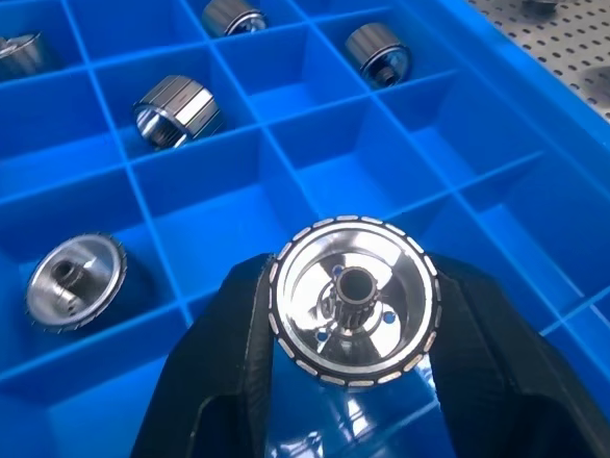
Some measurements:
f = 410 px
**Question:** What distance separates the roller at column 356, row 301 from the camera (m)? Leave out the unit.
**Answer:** 0.089

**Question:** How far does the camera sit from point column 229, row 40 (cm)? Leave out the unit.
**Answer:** 18.6

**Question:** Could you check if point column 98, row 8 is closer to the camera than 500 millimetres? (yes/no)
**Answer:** yes

